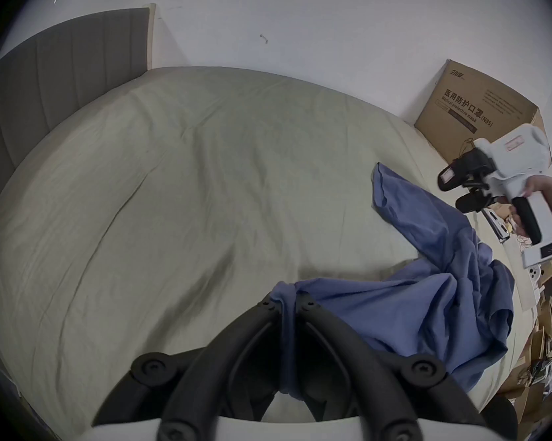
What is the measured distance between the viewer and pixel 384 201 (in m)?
0.250

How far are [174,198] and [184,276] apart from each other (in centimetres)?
9.1

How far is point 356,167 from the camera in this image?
29.8 cm

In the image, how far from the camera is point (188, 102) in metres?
0.345

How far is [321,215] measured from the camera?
214 millimetres

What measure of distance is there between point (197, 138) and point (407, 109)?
1.095 metres

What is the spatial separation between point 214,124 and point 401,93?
3.255 feet

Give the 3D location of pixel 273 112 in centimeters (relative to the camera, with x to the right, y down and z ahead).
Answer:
(-0.8, -24.0, 37.1)

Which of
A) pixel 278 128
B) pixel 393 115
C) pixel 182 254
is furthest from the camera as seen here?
pixel 393 115

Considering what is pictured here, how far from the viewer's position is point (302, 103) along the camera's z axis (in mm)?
454

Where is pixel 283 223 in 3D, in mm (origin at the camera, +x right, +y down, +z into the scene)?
(8, 3, 196)

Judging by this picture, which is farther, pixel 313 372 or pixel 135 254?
pixel 135 254

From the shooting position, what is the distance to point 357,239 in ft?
0.668

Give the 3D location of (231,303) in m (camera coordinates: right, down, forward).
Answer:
(-0.037, 0.067, 0.140)

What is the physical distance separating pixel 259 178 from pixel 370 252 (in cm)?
16.1

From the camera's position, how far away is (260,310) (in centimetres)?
8.7

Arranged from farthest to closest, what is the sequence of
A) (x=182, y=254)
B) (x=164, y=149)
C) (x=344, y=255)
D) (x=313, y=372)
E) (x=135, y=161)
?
(x=164, y=149), (x=135, y=161), (x=344, y=255), (x=182, y=254), (x=313, y=372)

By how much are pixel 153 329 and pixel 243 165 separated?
211mm

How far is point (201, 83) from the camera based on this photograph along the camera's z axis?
0.453 meters

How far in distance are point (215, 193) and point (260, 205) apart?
0.052 metres

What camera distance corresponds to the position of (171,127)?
26.9 cm

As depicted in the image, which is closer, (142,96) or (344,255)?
(344,255)

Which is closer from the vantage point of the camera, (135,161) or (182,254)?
(182,254)
